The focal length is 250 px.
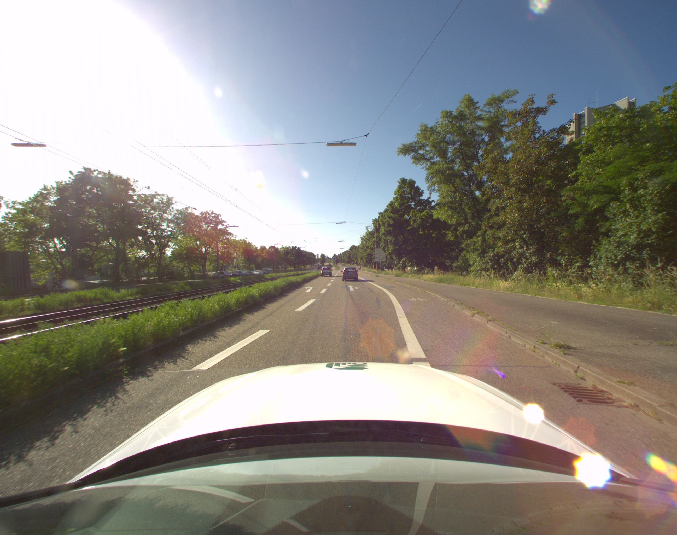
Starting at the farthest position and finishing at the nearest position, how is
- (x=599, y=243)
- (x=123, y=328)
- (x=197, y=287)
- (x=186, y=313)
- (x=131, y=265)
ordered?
(x=131, y=265) > (x=197, y=287) > (x=599, y=243) > (x=186, y=313) > (x=123, y=328)

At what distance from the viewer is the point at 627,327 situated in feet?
16.8

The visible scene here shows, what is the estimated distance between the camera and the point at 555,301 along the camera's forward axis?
341 inches

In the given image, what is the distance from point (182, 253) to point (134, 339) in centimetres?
5096

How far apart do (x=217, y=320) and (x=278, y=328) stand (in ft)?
6.01

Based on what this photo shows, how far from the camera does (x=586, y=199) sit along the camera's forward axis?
57.2 ft

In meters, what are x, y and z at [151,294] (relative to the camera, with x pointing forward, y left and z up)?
(15.54, 11.73, -1.73)

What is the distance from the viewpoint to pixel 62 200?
3013 centimetres

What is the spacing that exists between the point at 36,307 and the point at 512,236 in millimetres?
23562

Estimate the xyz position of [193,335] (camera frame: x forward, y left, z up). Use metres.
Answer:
(5.75, 3.40, -1.56)

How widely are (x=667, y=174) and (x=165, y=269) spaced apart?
53.6 metres

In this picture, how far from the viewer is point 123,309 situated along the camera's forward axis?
1042 centimetres

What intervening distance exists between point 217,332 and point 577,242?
46.8ft

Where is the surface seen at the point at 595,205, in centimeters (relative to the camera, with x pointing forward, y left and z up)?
(1687, -1681, 399)

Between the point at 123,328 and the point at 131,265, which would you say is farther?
the point at 131,265

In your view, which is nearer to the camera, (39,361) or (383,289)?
(39,361)

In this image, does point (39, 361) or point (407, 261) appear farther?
point (407, 261)

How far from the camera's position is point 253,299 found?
10.5 m

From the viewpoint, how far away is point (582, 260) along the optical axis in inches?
422

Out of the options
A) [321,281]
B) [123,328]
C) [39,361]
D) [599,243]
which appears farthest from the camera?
[321,281]

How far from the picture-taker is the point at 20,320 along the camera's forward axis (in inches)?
345

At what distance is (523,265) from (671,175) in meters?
9.74

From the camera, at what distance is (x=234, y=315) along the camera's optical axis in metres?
8.04
